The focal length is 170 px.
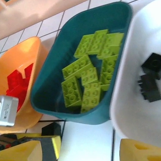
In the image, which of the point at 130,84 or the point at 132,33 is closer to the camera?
the point at 130,84

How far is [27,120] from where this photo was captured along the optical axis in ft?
1.069

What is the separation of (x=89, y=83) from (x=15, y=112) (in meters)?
0.139

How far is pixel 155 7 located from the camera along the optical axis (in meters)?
0.280

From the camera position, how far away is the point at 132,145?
80 mm

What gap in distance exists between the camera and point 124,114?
0.737 feet

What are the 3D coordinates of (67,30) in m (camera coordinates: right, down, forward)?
(-0.030, -0.116, 0.391)

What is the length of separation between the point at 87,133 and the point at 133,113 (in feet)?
0.277

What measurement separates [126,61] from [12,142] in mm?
195

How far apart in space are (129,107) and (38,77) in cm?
18.0

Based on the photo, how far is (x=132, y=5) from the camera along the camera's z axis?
41.0 cm

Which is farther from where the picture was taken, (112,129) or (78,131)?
(78,131)

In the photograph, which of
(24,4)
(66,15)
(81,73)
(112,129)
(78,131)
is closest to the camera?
(112,129)

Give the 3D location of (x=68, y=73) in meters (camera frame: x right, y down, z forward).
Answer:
(-0.027, -0.015, 0.364)

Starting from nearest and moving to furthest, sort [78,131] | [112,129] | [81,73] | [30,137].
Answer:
1. [30,137]
2. [112,129]
3. [78,131]
4. [81,73]

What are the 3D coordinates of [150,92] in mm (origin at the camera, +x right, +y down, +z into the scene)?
(97, 17, 234)

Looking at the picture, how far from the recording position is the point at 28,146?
7.9 cm

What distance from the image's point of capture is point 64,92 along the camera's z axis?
1.072 ft

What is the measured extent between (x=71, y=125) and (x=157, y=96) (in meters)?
0.155

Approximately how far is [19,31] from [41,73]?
1.448ft

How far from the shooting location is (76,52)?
392 mm

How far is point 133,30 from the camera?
273 millimetres

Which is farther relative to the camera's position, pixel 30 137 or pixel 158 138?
pixel 30 137
